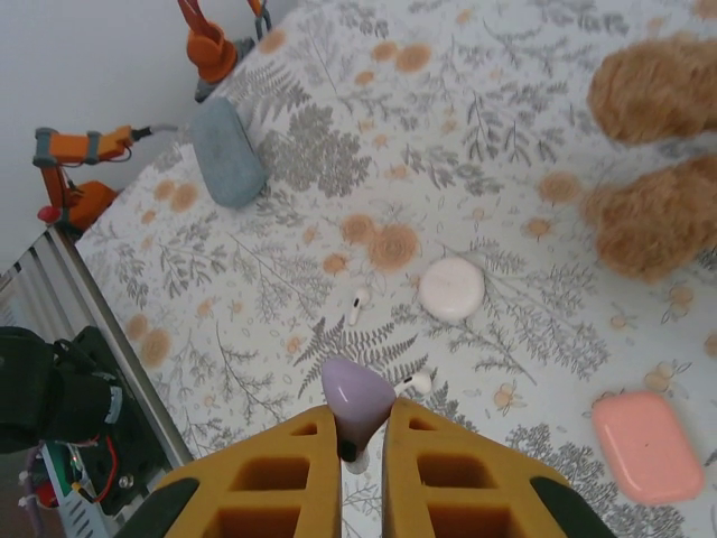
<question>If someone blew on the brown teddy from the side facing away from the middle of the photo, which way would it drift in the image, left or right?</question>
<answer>left</answer>
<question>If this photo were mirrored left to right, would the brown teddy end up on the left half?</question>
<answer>yes</answer>
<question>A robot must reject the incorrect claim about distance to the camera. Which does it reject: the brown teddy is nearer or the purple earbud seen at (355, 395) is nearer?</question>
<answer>the brown teddy is nearer</answer>
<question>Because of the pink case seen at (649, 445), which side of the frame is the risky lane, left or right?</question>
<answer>right</answer>
